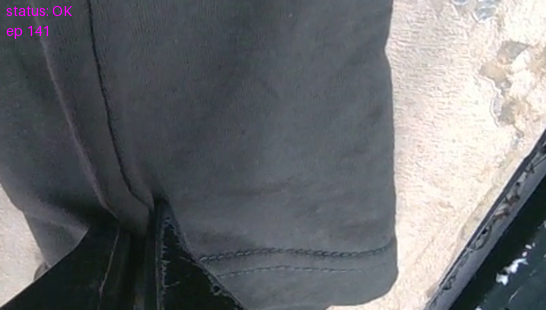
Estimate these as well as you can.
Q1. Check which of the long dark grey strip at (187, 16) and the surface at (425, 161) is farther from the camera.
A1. The surface at (425, 161)

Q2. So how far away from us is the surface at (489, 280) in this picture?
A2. Approximately 22.6 cm

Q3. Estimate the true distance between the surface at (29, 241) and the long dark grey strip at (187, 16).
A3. Approximately 7.9 cm

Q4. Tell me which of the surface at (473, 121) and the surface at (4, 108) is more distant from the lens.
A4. The surface at (473, 121)

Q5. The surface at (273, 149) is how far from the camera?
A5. Approximately 13.9 cm

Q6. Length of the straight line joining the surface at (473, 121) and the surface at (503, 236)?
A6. Approximately 5.9 cm

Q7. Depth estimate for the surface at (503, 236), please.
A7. Approximately 21.0 cm

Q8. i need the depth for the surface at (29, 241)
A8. Approximately 15.0 cm

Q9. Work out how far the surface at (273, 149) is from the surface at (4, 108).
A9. Approximately 6.1 cm

